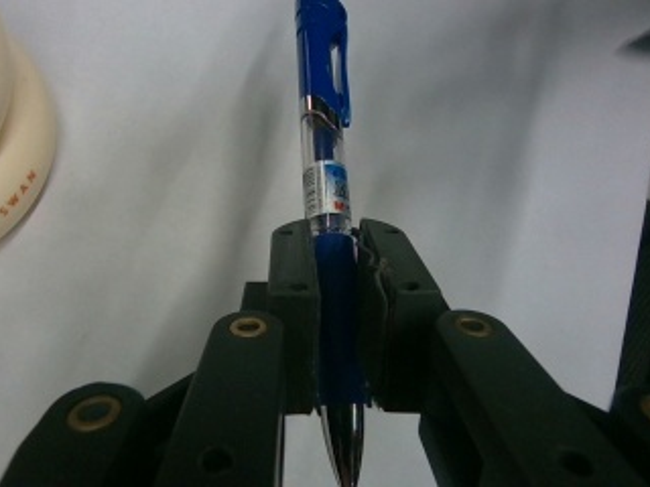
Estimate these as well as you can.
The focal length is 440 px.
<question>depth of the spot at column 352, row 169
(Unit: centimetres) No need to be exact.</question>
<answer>18 cm</answer>
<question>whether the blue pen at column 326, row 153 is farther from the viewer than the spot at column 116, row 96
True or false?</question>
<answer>false</answer>
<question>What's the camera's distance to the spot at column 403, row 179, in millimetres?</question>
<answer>185 mm</answer>
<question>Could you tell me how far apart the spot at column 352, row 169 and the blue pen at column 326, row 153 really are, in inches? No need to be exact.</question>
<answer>3 in</answer>
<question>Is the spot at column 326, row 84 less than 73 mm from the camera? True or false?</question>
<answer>false</answer>
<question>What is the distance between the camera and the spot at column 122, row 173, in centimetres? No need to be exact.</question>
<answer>17 cm</answer>
